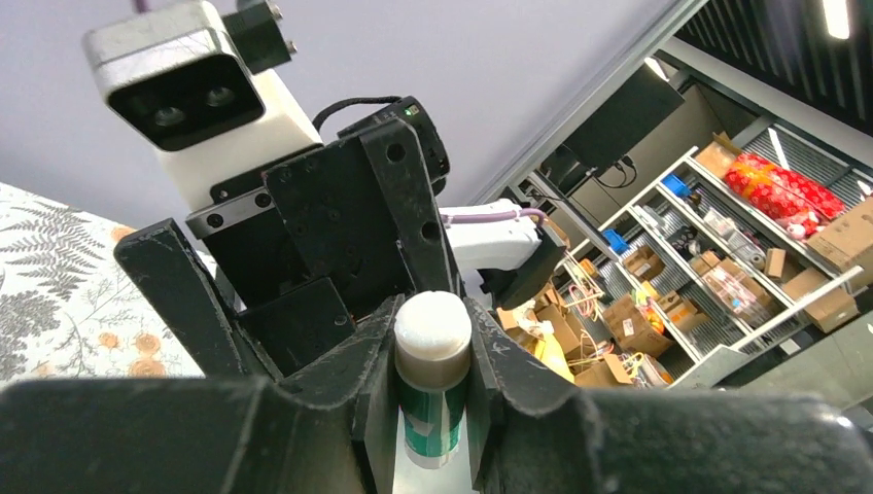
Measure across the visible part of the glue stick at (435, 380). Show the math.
True span ≈ 1.6 cm
Edge pixels: (398, 380), (465, 380)
Apparent span = 465 - 398 = 67 px
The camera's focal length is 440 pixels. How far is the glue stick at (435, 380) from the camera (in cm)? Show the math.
Distance from the camera = focal length * true span / apparent span = 440 * 1.6 / 67 = 10.5 cm
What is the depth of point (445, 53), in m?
0.634
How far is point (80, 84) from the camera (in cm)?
52.8
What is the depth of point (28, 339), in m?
0.442
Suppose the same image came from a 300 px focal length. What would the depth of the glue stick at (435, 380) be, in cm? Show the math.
Distance from the camera = focal length * true span / apparent span = 300 * 1.6 / 67 = 7.2 cm
